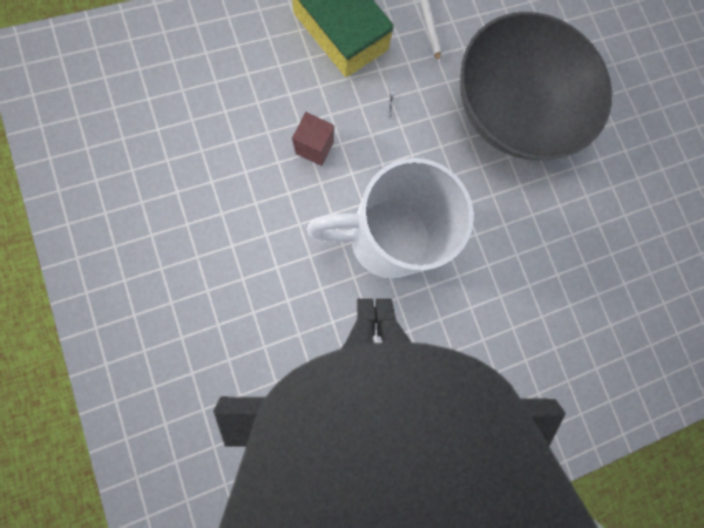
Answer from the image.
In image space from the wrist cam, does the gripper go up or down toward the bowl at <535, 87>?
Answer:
up
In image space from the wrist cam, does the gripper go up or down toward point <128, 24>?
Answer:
up
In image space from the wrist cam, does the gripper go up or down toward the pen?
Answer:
up
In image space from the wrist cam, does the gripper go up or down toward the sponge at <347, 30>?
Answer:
up
